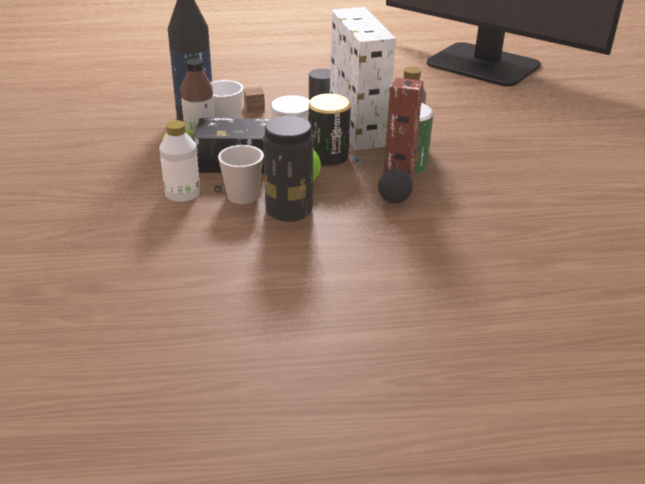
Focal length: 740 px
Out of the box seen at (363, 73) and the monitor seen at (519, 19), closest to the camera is the box.
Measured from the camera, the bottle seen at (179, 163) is 1.172 m away.
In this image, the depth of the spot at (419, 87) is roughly 1.149 m.
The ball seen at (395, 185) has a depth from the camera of 1.180 m.
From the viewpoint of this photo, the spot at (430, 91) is 1.589 m away.
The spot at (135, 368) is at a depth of 0.896 m.
